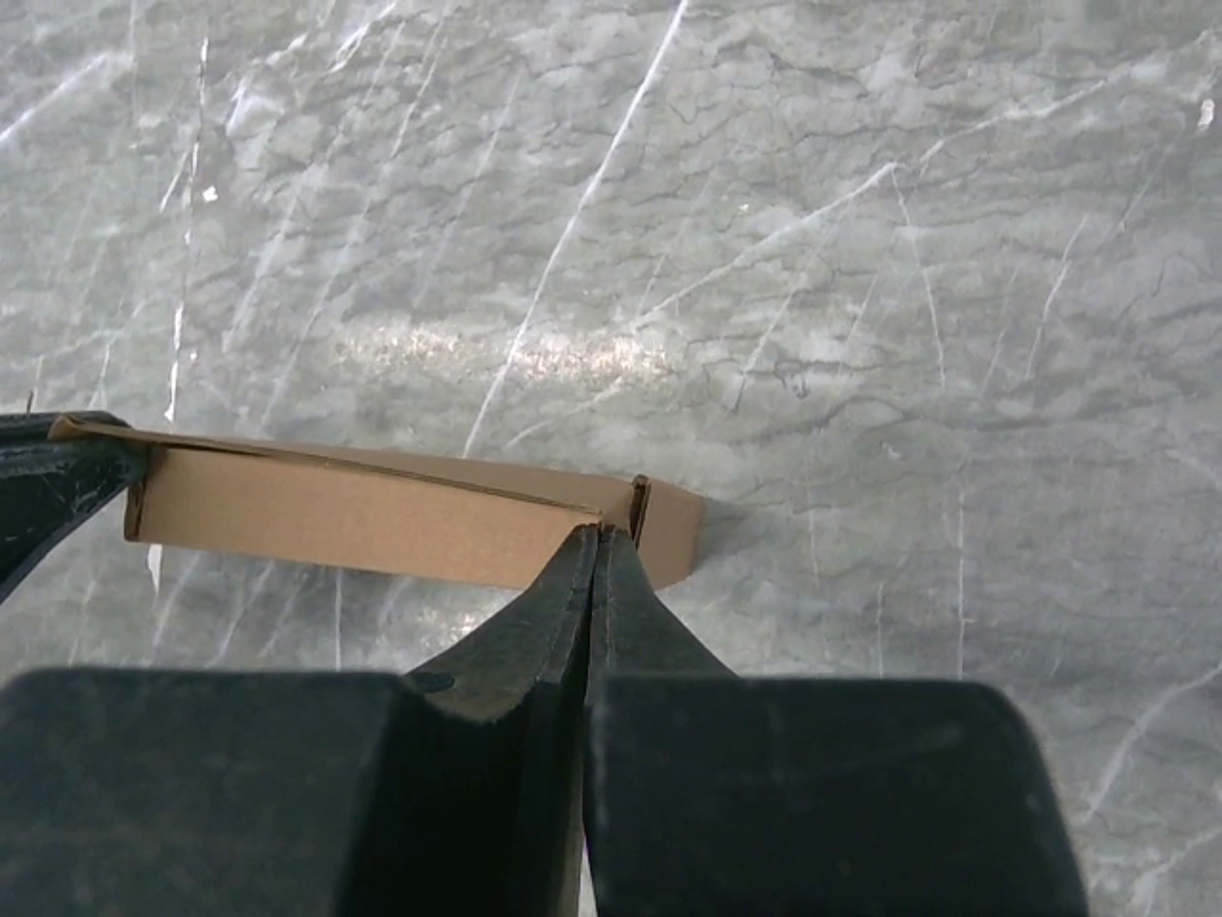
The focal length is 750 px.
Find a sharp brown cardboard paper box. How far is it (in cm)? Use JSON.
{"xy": [461, 520], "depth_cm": 16.5}
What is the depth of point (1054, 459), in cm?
21.4
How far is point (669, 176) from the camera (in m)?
0.243
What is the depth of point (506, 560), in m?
0.162
